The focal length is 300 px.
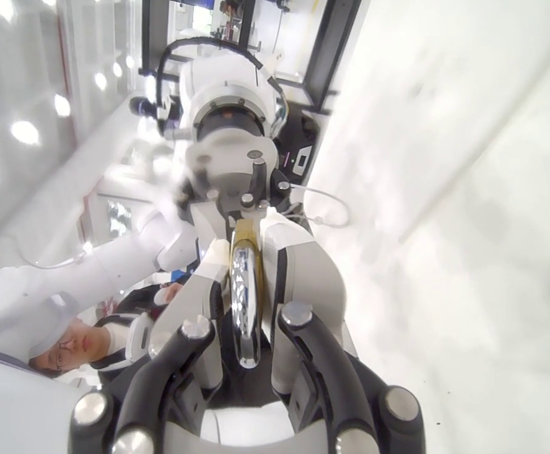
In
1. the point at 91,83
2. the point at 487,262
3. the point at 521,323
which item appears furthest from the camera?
the point at 91,83

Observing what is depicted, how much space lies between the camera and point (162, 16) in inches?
46.38

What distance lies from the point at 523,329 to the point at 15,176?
484.1cm

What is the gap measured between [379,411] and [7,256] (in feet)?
15.171

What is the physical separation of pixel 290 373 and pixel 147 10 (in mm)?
1379

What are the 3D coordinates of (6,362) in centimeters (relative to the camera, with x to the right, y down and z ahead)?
(-32.1, 16.0, 31.3)

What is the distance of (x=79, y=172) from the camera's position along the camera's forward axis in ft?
14.536

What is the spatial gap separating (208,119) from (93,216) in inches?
211.47

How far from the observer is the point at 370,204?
0.366 m

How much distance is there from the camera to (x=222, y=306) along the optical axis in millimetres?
99

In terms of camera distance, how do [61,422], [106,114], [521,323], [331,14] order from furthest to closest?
[106,114] > [331,14] > [61,422] > [521,323]

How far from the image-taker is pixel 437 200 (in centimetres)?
26.2

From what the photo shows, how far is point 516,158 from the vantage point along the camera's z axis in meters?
0.200

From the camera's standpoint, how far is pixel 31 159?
3.753 meters

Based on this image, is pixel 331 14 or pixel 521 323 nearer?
pixel 521 323

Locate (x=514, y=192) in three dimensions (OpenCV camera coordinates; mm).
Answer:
(156, -22, 198)

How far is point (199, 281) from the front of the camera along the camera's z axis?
100 millimetres

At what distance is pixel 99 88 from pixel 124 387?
233.38 inches

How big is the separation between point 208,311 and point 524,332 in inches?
7.60

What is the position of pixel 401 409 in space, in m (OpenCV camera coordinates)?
(0.030, 0.043, 0.068)

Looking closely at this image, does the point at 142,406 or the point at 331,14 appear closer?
the point at 142,406

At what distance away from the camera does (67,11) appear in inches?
148.20
